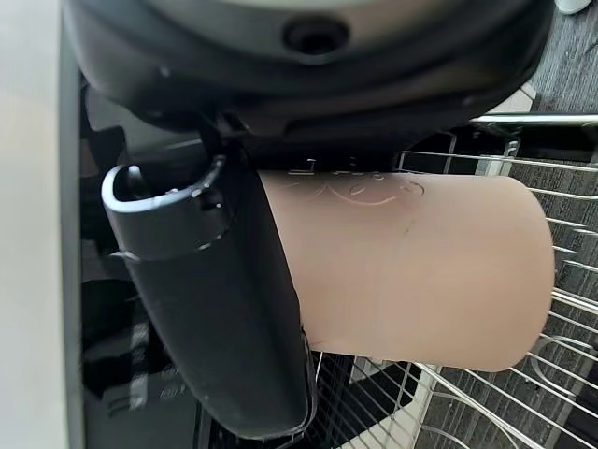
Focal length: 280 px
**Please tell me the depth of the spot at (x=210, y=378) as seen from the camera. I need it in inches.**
3 in

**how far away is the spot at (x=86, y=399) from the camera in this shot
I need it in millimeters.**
204 mm

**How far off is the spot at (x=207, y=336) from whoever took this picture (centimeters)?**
7 cm

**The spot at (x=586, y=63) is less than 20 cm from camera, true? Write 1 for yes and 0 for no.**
0

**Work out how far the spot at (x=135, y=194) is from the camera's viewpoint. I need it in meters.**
0.06 m

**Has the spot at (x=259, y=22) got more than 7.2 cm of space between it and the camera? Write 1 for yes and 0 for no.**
0

